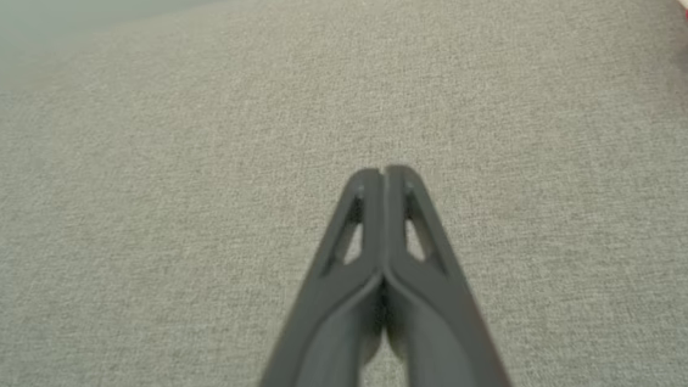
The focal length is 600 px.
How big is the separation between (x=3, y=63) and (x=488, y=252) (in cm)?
48.5

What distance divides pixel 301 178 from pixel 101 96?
7.95 inches

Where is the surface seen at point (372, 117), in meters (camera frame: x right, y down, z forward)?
(0.015, -0.041, 0.318)

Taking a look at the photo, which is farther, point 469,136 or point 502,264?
point 469,136

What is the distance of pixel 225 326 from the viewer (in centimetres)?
25.6

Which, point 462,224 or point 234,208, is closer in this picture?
point 462,224

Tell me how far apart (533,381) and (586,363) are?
0.74 inches

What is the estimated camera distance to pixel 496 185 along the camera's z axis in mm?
263

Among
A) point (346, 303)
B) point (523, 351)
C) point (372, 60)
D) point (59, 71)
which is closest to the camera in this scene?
point (346, 303)

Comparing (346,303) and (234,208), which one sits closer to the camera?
(346,303)

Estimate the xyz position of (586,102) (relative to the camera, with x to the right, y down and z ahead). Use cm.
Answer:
(11.7, -4.4, 28.3)

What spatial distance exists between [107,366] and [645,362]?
20.9cm

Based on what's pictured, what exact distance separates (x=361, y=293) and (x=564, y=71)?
26.2 centimetres

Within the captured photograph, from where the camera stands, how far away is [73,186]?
0.35 metres

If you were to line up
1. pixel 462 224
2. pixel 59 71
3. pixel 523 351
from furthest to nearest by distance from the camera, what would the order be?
pixel 59 71 → pixel 462 224 → pixel 523 351

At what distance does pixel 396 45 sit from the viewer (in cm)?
36.1

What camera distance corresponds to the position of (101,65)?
0.46 m

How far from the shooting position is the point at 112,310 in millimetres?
279

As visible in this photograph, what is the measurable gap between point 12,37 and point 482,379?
1.11 meters

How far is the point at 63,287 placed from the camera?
0.30 metres

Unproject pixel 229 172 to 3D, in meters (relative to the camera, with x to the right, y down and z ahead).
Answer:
(-0.060, -0.012, 0.319)

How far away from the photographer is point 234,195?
30.5 cm

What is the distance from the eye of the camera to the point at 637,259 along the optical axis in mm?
224
